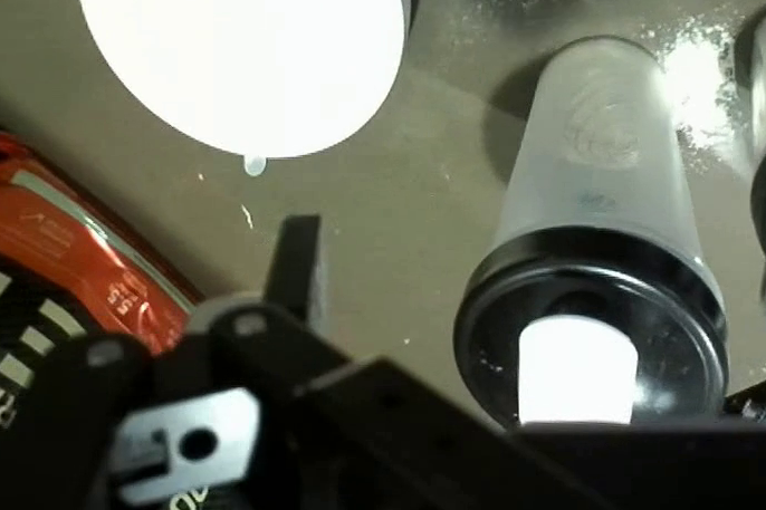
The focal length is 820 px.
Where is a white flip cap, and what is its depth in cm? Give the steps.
Position in the image: (577, 352)
Edge pixels: (519, 369), (635, 369)
Apparent span = 635 - 519 = 116 px
Physical span ~ 3.5 cm
Distance = focal length * physical span / apparent span = 820 * 3.5 / 116 = 24.7 cm
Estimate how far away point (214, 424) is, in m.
0.114
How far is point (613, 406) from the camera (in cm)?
25.4
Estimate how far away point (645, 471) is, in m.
0.090
